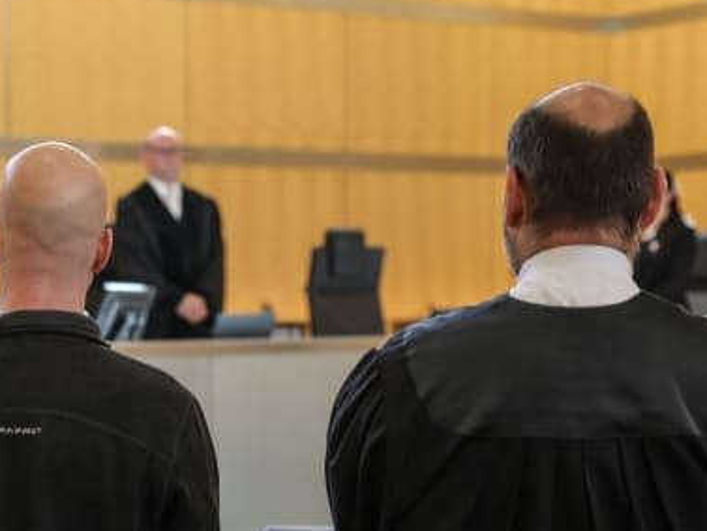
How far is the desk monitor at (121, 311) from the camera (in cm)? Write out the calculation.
Edges: (96, 310), (151, 310)
Real size ≈ 20.7 cm
Size in pixels = 151 − 96 = 55 px
Focal length ≈ 1820 px
Depth = focal length × real size ÷ size in pixels = 1820 × 20.7 ÷ 55 = 685.0 cm
